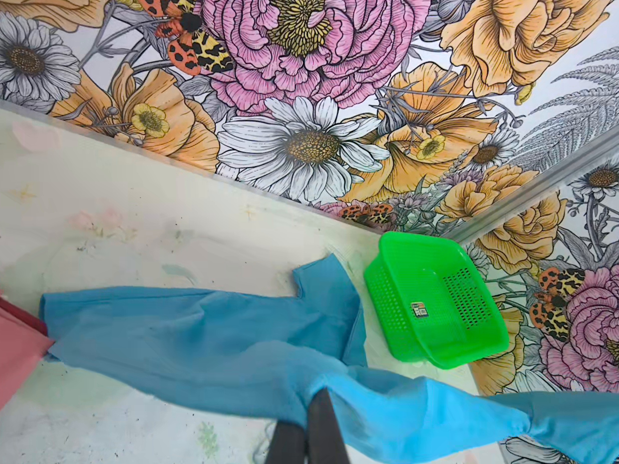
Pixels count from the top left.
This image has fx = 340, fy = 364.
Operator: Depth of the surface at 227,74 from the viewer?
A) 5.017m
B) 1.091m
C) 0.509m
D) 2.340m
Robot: C
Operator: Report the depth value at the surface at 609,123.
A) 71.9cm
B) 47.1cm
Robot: A
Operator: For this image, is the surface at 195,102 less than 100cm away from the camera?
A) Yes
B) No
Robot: A
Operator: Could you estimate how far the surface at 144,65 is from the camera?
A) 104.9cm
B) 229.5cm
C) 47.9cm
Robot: C
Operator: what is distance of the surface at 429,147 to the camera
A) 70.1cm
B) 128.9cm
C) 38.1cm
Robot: A
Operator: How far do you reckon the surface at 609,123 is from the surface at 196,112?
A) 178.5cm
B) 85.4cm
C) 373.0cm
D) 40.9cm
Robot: B
